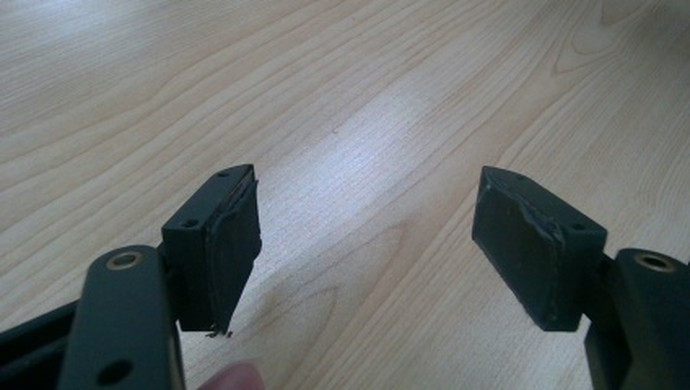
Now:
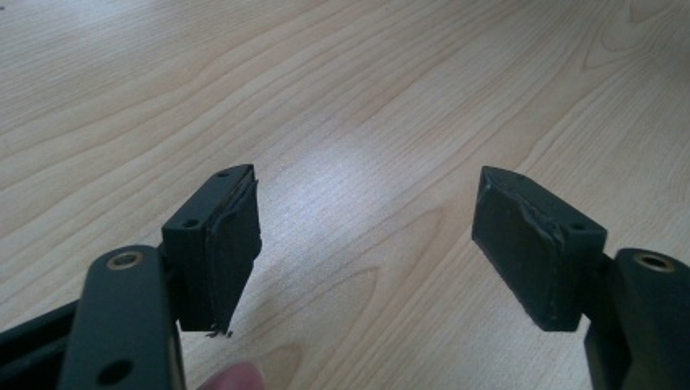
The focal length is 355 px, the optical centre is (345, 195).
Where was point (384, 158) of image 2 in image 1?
[348, 172]
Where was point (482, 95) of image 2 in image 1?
[450, 103]
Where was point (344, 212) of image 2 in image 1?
[304, 229]
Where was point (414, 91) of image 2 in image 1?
[379, 102]
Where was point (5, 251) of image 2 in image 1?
out of view
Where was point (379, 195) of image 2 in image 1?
[342, 211]
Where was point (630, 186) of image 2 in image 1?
[600, 192]
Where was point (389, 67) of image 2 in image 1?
[355, 78]
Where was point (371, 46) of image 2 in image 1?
[337, 57]
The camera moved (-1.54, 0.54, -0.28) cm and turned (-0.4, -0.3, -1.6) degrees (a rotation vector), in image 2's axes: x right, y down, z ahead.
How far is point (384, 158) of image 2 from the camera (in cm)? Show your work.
In image 1: (348, 172)
Lens distortion: small
Corrected for the turn = (348, 172) rotated by (0.4, 0.3, 1.6) degrees = (351, 170)
Shift in x = 351 − 384 = -33 px
Pixels from centre = 351 − 345 = 6 px
Depth = (focal length × move right − pixels from centre × move ahead) ÷ shift = (355 × (-1.54) − 6 × (-0.28)) ÷ (-33) = (-546.7 − (-1.68)) ÷ (-33) = -545.02 ÷ (-33) = 16.5 cm
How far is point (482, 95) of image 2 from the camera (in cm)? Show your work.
In image 1: (450, 103)
Lens distortion: small
Corrected for the turn = (450, 103) rotated by (0.4, 0.3, 1.6) degrees = (455, 103)
Shift in x = 455 − 482 = -27 px
Pixels from centre = 455 − 345 = 110 px
Depth = (focal length × move right − pixels from centre × move ahead) ÷ shift = (355 × (-1.54) − 110 × (-0.28)) ÷ (-27) = (-546.7 − (-30.8)) ÷ (-27) = -515.9 ÷ (-27) = 19.1 cm
